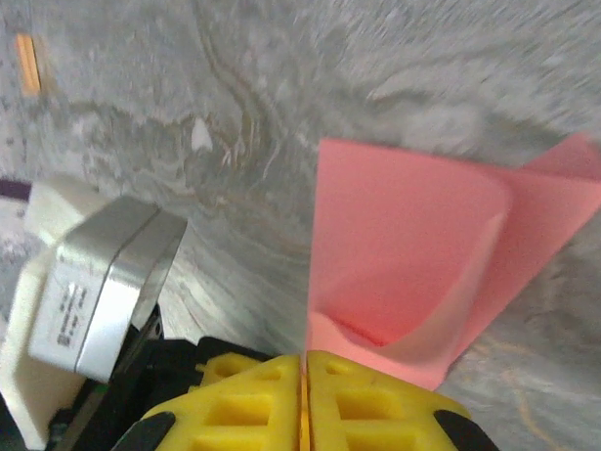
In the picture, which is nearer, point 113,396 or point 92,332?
point 92,332

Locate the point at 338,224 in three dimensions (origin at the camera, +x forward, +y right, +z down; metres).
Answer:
(0.142, 0.014, 0.000)

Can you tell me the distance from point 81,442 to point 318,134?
0.125m

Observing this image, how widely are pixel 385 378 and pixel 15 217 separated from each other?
2.355 feet

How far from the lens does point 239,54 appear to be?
0.558ft

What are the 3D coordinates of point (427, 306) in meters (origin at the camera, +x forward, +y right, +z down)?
(0.118, 0.039, 0.025)

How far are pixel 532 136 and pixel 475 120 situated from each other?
0.049ft

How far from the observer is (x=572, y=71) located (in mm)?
86

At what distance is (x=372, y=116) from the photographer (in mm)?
125

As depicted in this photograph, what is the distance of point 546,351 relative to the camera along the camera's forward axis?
0.319 ft

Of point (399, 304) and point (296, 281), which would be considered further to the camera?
point (296, 281)

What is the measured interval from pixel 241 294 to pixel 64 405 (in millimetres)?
89

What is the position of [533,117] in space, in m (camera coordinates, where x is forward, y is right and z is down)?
(0.092, 0.057, -0.026)

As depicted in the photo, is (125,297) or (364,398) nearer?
(364,398)

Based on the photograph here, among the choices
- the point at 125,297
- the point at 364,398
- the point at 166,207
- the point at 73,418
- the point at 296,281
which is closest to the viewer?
the point at 364,398

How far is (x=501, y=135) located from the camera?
0.098 m

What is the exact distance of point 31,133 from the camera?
1.697 feet

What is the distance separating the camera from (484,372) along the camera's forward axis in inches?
4.33

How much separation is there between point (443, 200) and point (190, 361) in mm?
109

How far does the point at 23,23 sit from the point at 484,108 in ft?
1.876

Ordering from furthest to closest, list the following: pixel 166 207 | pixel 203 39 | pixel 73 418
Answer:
1. pixel 166 207
2. pixel 203 39
3. pixel 73 418

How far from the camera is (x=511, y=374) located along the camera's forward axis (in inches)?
4.11

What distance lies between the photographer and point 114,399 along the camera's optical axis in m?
0.125
